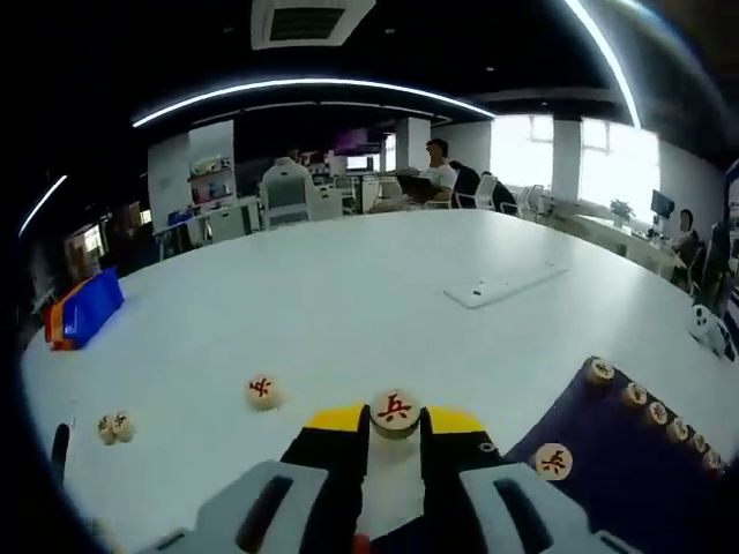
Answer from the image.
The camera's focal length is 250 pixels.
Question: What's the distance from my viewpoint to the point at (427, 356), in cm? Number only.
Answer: 19.6

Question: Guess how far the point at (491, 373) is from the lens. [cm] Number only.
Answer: 17.5

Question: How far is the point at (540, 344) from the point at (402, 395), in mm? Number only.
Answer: 162

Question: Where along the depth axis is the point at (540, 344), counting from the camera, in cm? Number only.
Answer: 20.0

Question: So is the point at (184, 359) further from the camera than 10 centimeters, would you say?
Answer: Yes

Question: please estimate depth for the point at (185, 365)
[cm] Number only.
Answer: 16.9

